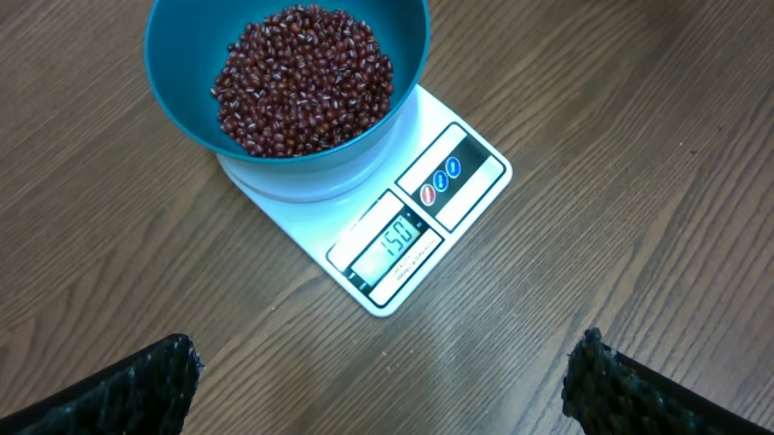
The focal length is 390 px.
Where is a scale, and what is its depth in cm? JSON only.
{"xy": [377, 215], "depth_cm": 28.2}
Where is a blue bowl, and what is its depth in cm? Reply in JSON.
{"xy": [195, 25], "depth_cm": 26.7}
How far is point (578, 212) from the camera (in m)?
0.30
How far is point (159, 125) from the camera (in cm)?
32.8
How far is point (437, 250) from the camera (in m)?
0.28
